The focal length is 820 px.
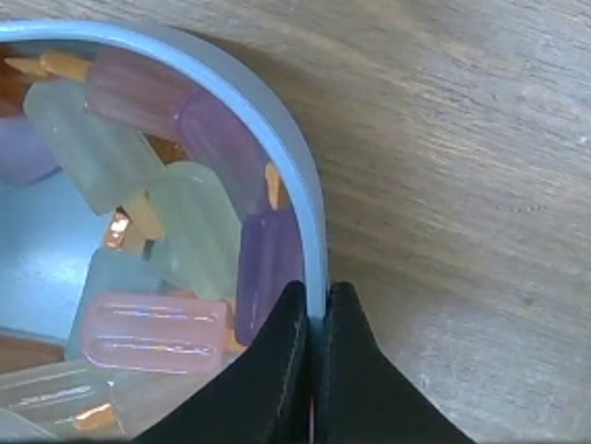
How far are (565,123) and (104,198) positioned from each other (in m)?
0.092

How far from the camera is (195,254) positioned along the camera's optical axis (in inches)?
6.55

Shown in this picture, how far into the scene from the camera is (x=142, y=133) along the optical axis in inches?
6.33

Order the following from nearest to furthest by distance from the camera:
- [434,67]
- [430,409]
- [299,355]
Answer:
[430,409] < [299,355] < [434,67]

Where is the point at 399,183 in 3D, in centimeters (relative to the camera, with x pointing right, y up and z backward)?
(2.1, 0.8, -16.4)

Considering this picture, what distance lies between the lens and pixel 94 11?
0.159 metres

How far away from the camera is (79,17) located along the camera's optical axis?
160 millimetres

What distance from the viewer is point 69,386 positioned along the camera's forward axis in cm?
17.4

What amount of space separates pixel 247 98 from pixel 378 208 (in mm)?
36

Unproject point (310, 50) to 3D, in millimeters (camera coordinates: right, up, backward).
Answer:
(3, 33, -158)

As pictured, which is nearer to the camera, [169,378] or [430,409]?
[430,409]

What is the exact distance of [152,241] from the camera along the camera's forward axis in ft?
0.547

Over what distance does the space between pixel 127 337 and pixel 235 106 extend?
0.055m

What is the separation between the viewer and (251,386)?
0.097 meters

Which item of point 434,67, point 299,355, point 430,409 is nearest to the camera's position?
point 430,409

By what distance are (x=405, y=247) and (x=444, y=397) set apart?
1.37 inches

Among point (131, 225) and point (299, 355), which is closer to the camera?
point (299, 355)

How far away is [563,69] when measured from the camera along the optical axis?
15.5cm

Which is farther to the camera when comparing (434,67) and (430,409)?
(434,67)

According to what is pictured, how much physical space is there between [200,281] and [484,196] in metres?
0.060

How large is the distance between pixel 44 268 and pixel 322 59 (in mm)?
71

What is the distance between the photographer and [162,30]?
0.155 meters

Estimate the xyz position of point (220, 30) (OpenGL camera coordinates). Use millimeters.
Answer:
(-14, 37, -159)
